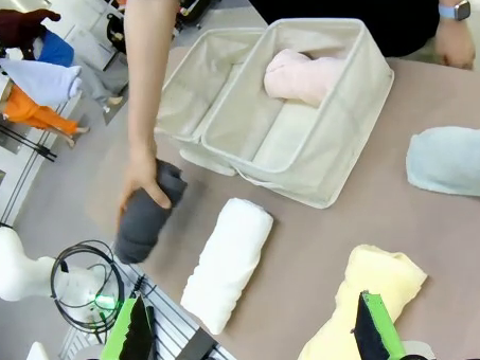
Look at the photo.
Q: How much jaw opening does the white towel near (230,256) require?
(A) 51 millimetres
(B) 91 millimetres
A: (B)
